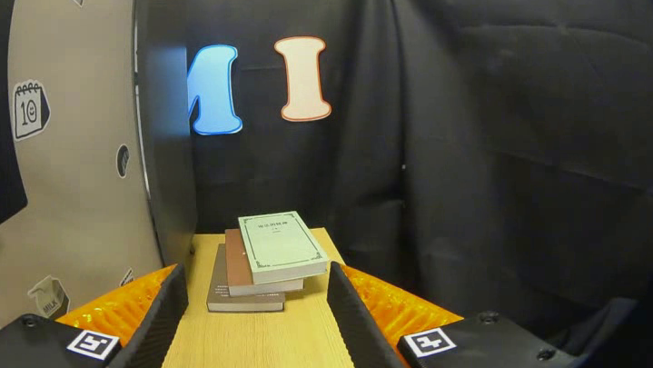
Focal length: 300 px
### Depth reading at the spot at pixel 289,302? (in cm) Use a full sentence.
The depth at the spot at pixel 289,302 is 58.4 centimeters.

### Depth reading at the spot at pixel 191,222? (in cm) Use a full sentence.
The depth at the spot at pixel 191,222 is 61.6 centimeters.

### Depth reading at the spot at pixel 228,80? (in cm) Use a full sentence.
The depth at the spot at pixel 228,80 is 74.9 centimeters.

### Depth reading at the spot at pixel 103,143? (in cm) Use a full sentence.
The depth at the spot at pixel 103,143 is 22.7 centimeters.

### Depth reading at the spot at pixel 451,178? (in cm) Use a full sentence.
The depth at the spot at pixel 451,178 is 75.6 centimeters.

